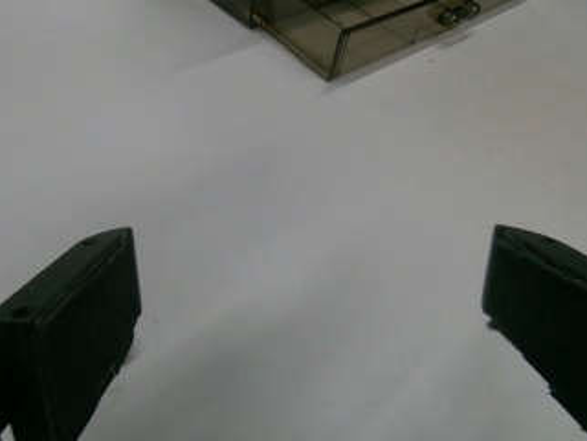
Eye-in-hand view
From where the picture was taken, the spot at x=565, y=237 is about 0.184 metres away.
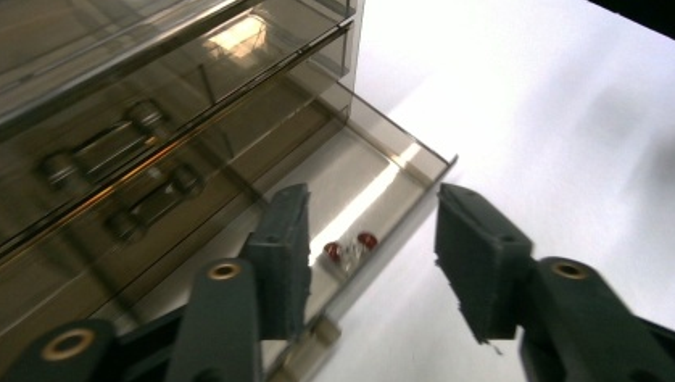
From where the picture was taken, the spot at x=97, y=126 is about 0.095 metres away.
